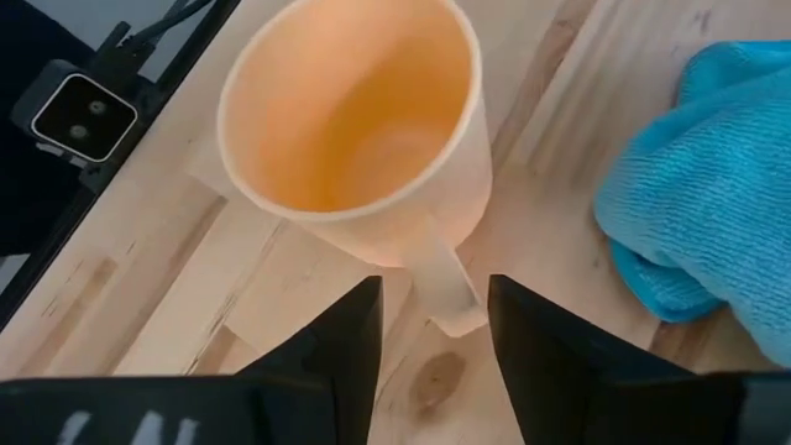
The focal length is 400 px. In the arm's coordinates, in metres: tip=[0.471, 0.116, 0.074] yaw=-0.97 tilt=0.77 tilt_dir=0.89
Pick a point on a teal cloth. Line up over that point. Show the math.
Teal cloth: at (693, 205)
Where the gripper would land: (447, 295)
Offset right in the image ≈ 0.079 m
Offset up in the image ≈ 0.031 m
Image right, in the arm's axes = (cos(yaw), sin(yaw)) = (cos(-0.97), sin(-0.97)) = (0.565, -0.825)
Image up, in the arm's axes = (-sin(yaw), cos(yaw)) = (0.825, 0.565)
Move = offset right × image right + offset up × image up = 0.079 × (0.565, -0.825) + 0.031 × (0.825, 0.565) = (0.070, -0.048) m
New position = tip + move = (0.471, 0.116) + (0.070, -0.048) = (0.541, 0.068) m
Distance to move = √(0.070² + (-0.048)²) = 0.085 m
Lined up before moving (within 0.02 m)? 0.085 ≥ 0.02, so no
